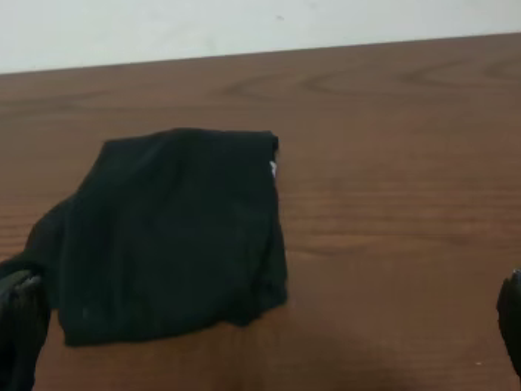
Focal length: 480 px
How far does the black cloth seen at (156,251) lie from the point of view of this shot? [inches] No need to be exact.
Roughly 12 in from the viewpoint.
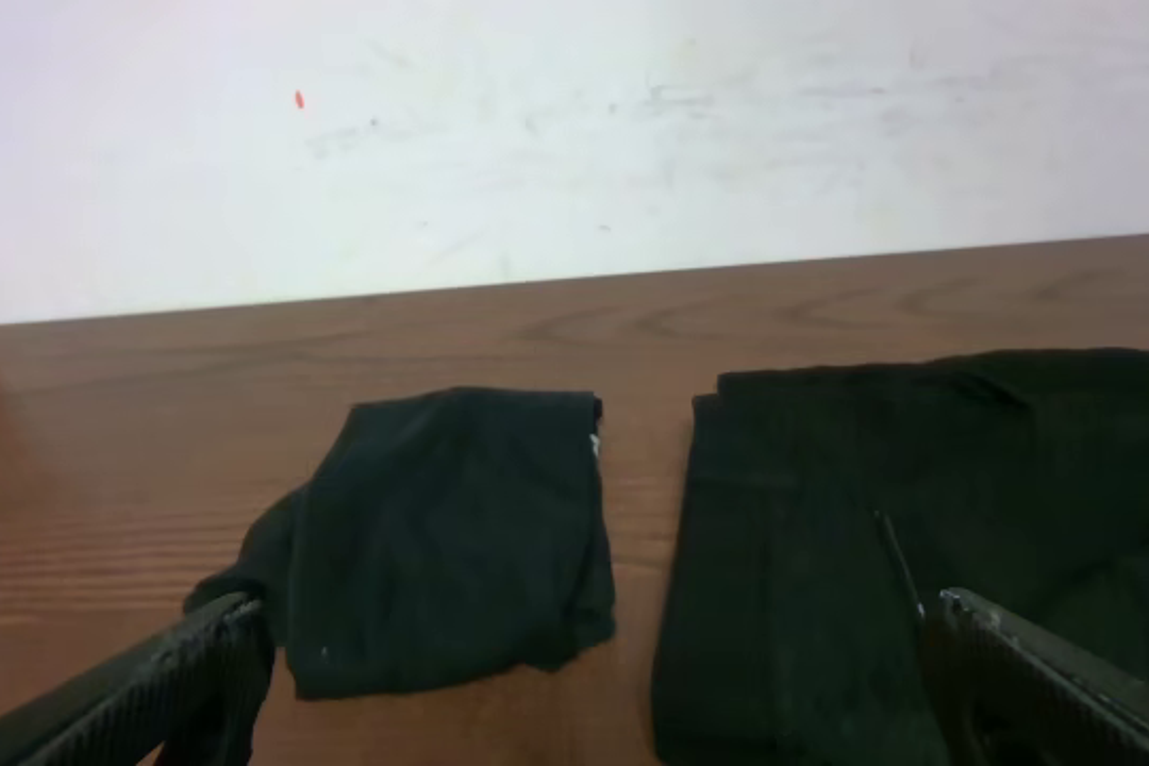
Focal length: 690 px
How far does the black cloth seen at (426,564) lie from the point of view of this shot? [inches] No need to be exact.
Roughly 12 in from the viewpoint.
